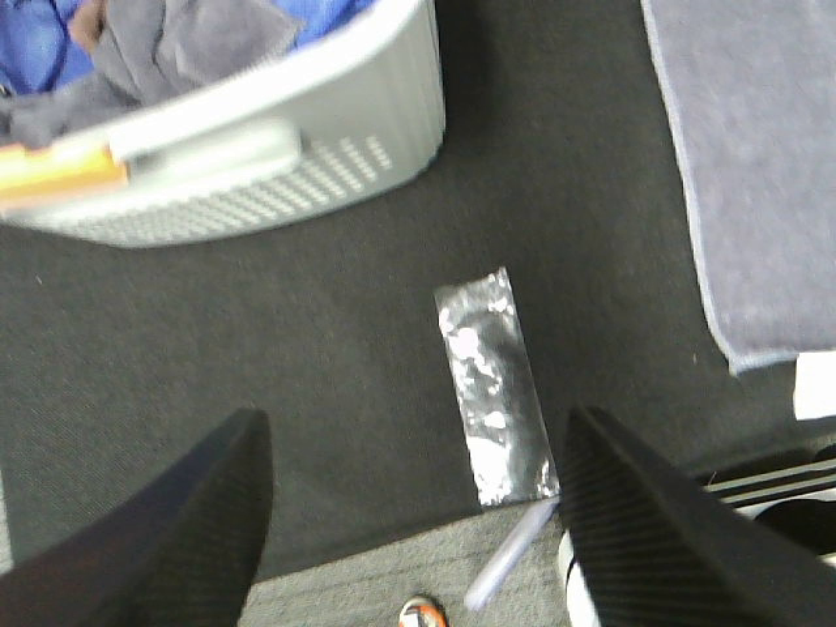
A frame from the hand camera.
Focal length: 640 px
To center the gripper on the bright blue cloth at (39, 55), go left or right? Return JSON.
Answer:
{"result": "left"}
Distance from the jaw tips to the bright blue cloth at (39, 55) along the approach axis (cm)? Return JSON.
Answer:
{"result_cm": 28.9}
